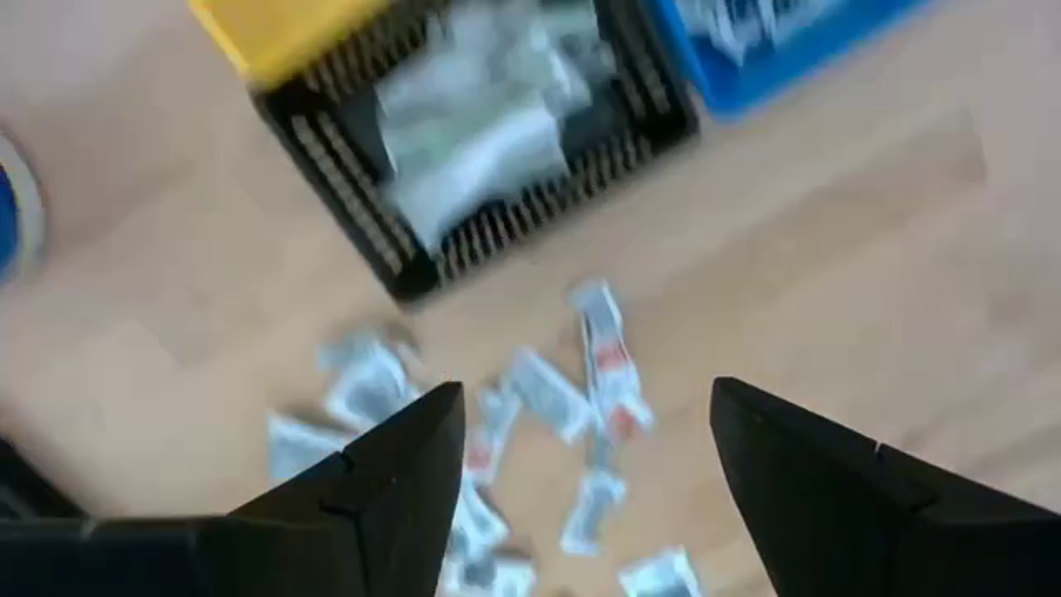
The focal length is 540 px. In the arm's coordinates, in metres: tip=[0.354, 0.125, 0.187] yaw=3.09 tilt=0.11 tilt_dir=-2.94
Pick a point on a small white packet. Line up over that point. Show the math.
Small white packet: pixel (602, 491)
Going straight down, the gripper lands at: (523, 247)
Gap right in the image ~ 0.053 m
Gap up in the image ~ -0.171 m
Image right, in the arm's axes = (cos(yaw), sin(yaw)) = (cos(3.09), sin(3.09)) = (-0.999, 0.052)
Image up, in the arm's axes = (-sin(yaw), cos(yaw)) = (-0.052, -0.999)
Move = gap right * image right + gap up * image up = 0.053 * (-0.999, 0.052) + (-0.171) * (-0.052, -0.999) = (-0.044, 0.174) m
Target = tip + move = (0.354, 0.125) + (-0.044, 0.174) = (0.310, 0.299) m
Distance to move = sqrt((-0.044)**2 + 0.174**2) = 0.179 m
Lined up before the move (within 0.02 m)? 0.179 >= 0.02, so no
